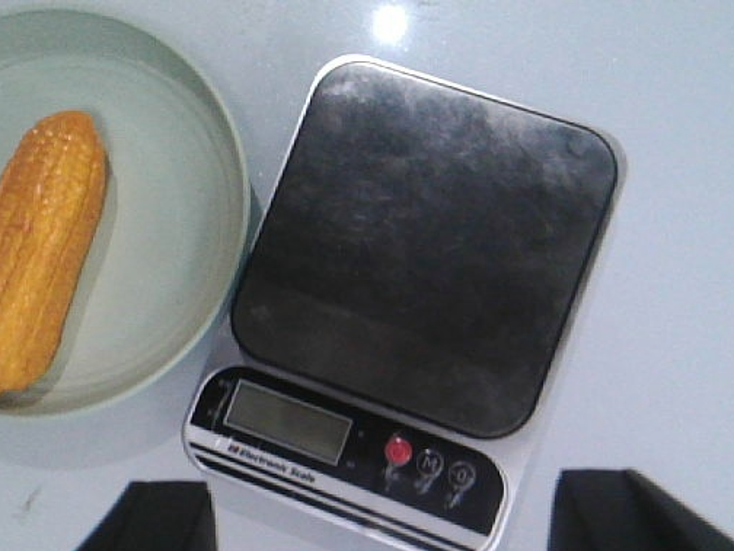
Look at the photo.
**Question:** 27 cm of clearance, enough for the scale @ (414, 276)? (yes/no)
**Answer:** yes

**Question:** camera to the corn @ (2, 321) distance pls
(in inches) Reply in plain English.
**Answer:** The camera sees the corn @ (2, 321) at a depth of 12.3 in.

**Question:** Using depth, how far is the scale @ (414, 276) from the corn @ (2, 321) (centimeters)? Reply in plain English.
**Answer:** The straight-line distance between the scale @ (414, 276) and the corn @ (2, 321) is 17.9 cm.

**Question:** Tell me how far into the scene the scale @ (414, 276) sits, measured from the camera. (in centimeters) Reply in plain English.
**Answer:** In camera coordinates, the scale @ (414, 276) has a depth of 30.6 cm.

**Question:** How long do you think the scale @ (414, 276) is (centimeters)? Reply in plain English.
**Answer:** Measured end to end, the scale @ (414, 276) is approximately 19.6 cm.

